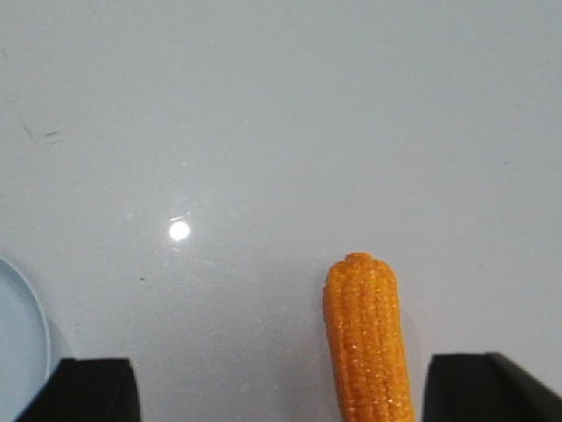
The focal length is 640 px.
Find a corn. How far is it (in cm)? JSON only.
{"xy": [361, 304], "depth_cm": 37.3}
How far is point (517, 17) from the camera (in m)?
0.52
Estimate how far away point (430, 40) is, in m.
0.52
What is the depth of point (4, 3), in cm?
60.5
